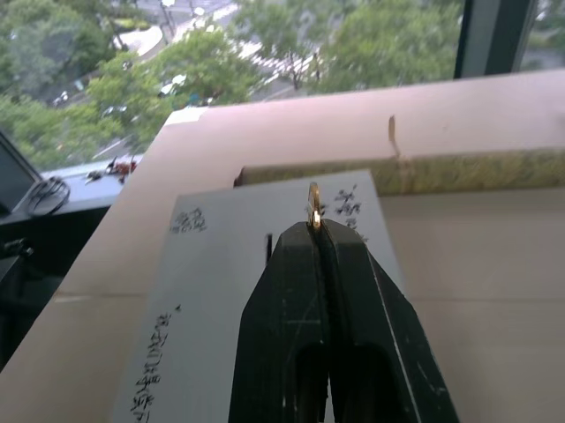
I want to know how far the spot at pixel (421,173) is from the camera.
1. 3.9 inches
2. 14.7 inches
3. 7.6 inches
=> 2.
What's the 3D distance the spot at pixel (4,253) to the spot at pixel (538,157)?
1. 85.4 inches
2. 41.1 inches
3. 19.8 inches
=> 2.
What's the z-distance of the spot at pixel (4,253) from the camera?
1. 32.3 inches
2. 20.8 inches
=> 1.
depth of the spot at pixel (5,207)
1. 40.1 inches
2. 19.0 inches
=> 1.
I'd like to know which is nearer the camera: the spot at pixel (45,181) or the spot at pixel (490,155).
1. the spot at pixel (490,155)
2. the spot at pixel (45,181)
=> 1.
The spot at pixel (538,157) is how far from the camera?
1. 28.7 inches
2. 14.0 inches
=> 2.
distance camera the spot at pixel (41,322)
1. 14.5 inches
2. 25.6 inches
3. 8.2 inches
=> 1.
